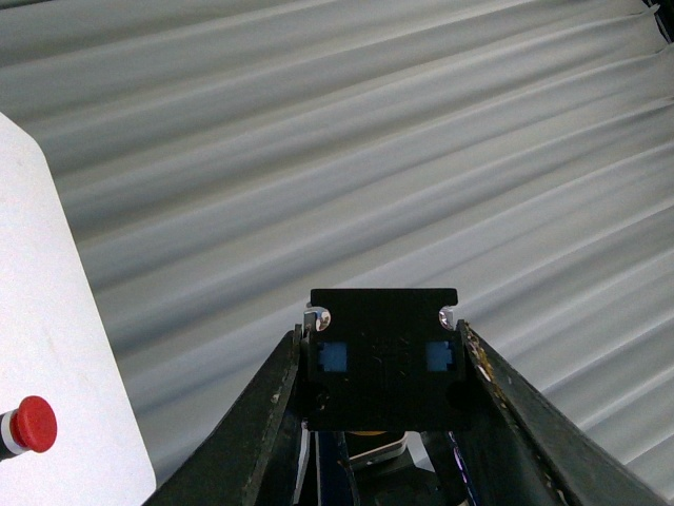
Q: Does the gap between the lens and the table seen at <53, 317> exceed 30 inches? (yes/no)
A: No.
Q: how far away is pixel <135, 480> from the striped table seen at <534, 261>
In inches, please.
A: Not in view.
